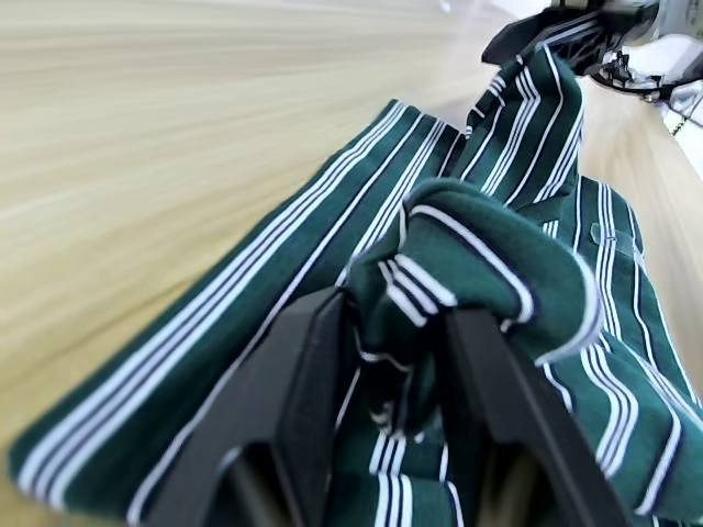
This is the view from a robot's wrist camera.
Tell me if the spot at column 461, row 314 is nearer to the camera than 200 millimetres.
Yes.
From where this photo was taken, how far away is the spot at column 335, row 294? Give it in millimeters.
87 millimetres.
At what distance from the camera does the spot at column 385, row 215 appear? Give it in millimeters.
175 millimetres.
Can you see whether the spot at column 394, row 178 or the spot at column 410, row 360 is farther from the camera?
The spot at column 394, row 178.
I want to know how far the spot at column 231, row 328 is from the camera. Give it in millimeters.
111 millimetres.
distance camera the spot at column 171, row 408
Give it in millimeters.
92 millimetres.
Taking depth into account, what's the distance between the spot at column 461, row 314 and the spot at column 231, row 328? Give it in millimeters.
76 millimetres.
